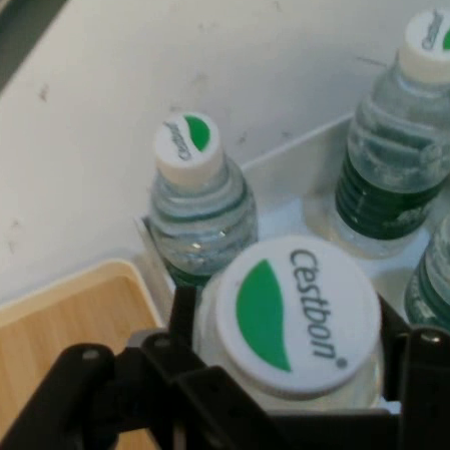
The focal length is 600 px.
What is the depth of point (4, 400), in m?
0.424
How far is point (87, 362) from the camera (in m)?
0.129
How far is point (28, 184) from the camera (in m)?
0.512
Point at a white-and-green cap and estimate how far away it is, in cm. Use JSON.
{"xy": [280, 315], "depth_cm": 14.7}
